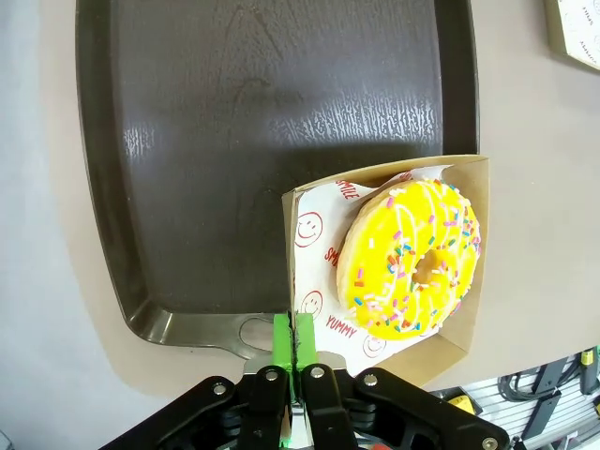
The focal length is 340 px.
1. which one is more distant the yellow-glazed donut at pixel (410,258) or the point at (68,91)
The point at (68,91), I'd say.
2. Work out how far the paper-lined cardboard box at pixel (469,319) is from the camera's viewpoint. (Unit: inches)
The paper-lined cardboard box at pixel (469,319) sits about 8.1 inches away.
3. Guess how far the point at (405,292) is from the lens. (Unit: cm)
Somewhere near 16.3 centimetres.
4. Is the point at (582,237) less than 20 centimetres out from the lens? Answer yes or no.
No
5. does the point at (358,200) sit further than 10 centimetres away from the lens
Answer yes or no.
Yes
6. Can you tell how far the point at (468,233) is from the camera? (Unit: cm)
Close to 17.4 centimetres.
